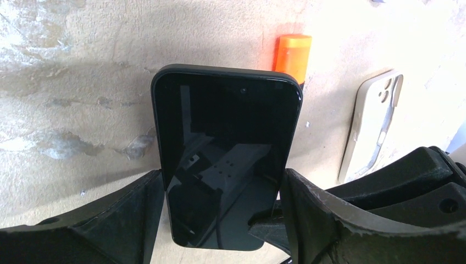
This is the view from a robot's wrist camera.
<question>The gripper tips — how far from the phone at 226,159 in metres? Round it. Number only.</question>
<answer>0.02</answer>
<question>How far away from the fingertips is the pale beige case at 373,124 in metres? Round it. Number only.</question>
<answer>0.25</answer>
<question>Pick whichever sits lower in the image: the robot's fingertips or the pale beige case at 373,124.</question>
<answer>the robot's fingertips</answer>
